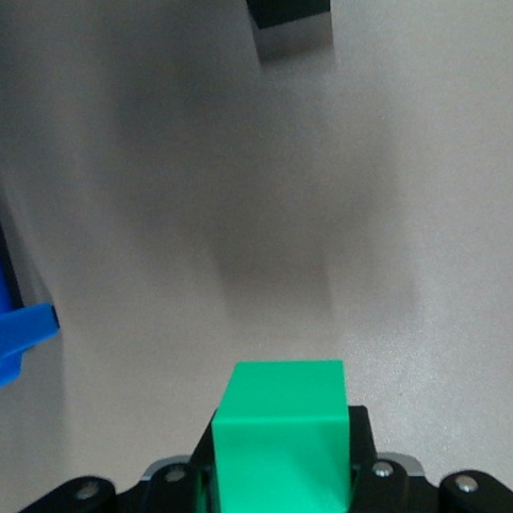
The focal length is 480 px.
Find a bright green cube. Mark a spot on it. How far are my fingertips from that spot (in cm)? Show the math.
Where the fingertips would meet: pixel (290, 431), depth ≈ 16.4 cm
Bright green cube: pixel (282, 416), depth ≈ 12.1 cm
Forward = object depth - fingertip depth = 12.1 - 16.4 = -4.3 cm
Right of the fingertips ≈ 0.1 cm
Down from the fingertips ≈ -2.0 cm
Distance = √(forward² + right² + down²) = √((-4.3)² + 0.1² + (-2.0)²) = 4.7 cm
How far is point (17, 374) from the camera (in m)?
0.225
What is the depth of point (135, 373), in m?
0.240
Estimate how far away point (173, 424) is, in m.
0.241
